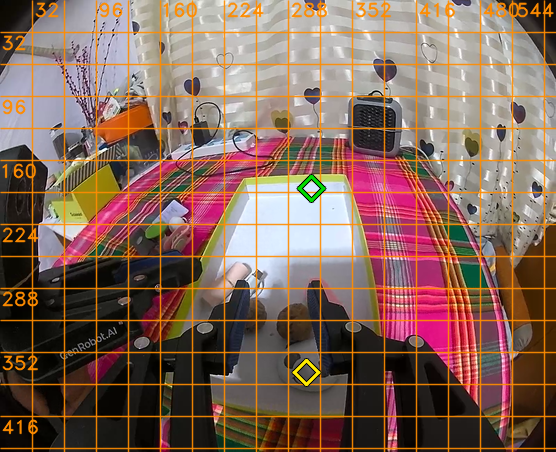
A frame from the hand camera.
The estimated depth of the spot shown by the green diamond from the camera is 30.2 cm.
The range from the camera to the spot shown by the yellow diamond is 12.2 cm.
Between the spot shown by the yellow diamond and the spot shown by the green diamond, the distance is 24.2 cm.
